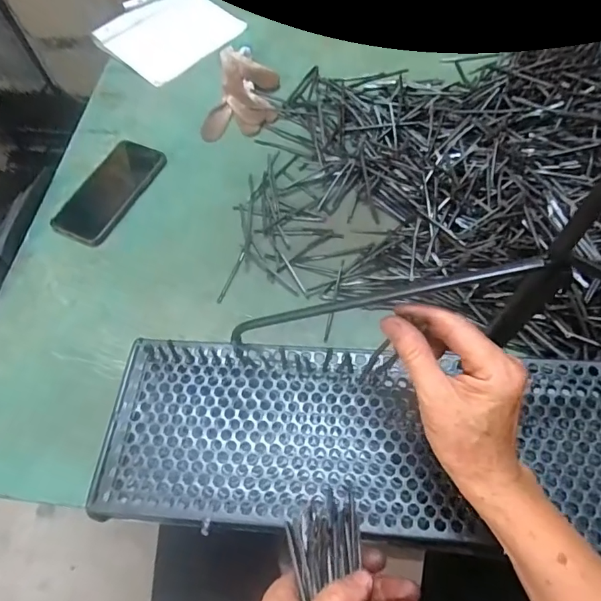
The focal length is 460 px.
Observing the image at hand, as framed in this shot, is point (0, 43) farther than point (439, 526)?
Yes

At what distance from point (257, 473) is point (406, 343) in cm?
15.5

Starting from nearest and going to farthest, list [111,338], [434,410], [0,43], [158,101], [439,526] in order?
[434,410] < [439,526] < [111,338] < [158,101] < [0,43]

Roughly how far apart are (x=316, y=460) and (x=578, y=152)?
1.527 ft

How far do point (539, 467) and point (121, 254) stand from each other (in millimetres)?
491

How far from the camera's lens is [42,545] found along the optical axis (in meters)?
0.956

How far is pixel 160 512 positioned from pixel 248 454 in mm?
75

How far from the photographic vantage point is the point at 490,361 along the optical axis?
0.914 ft

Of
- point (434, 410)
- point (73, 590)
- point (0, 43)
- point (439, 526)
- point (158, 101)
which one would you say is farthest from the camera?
point (0, 43)

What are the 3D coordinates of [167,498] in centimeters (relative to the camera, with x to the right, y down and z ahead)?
(-9.9, 14.8, 34.6)

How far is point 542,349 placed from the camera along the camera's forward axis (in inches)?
18.44

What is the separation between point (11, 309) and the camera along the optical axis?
53.4cm

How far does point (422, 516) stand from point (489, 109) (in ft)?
1.679

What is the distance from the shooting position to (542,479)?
0.343 m

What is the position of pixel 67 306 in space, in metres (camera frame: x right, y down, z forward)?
(-0.266, 0.007, 0.528)

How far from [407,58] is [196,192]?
1.288 feet

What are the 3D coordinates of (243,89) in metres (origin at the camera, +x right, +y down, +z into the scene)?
(-0.084, -0.311, 0.684)

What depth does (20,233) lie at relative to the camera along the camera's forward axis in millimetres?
578

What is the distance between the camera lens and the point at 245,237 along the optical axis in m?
0.564

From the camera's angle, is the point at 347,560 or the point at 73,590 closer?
the point at 347,560

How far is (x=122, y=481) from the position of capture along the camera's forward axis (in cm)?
35.8

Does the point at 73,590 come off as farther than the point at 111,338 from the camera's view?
Yes

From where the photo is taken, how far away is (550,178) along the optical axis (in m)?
0.536
